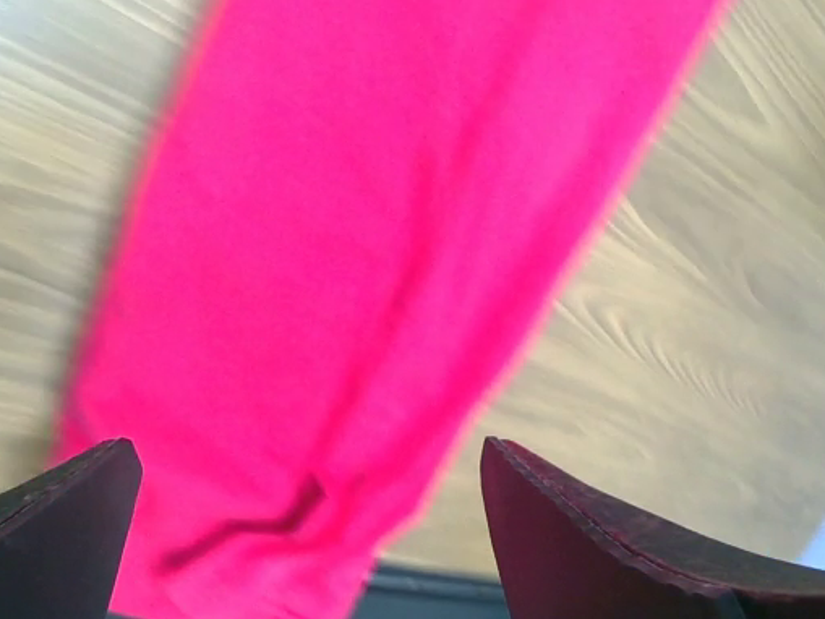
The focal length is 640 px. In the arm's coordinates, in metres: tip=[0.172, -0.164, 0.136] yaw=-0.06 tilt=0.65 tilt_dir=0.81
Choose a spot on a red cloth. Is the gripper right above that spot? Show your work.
Red cloth: pixel (381, 169)
Where the gripper would land: (178, 312)
Offset right in the picture ≈ 0.089 m
Offset up in the picture ≈ 0.050 m
Picture right, in the arm's axes = (cos(yaw), sin(yaw)) = (cos(-0.06), sin(-0.06)) = (0.998, -0.060)
Picture up, in the arm's axes = (-sin(yaw), cos(yaw)) = (0.060, 0.998)
Move = offset right · picture right + offset up · picture up = 0.089 · (0.998, -0.060) + 0.050 · (0.060, 0.998) = (0.092, 0.045) m
Target = tip + move = (0.172, -0.164) + (0.092, 0.045) = (0.264, -0.119) m
Length of the move = √(0.092² + 0.045²) = 0.102 m
Lined up (within 0.02 m)? 0.102 ≥ 0.02, so no
